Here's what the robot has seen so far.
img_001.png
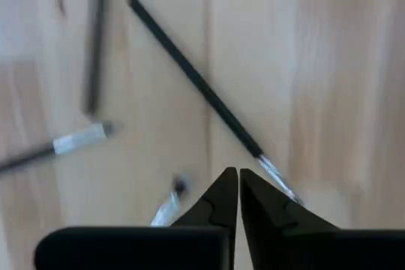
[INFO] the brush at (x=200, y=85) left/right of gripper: left
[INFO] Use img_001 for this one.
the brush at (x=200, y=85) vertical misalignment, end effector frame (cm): 3.6 up
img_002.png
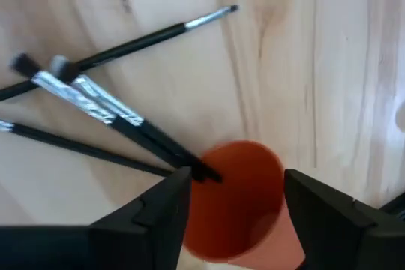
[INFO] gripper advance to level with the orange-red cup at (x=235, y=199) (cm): 6.8
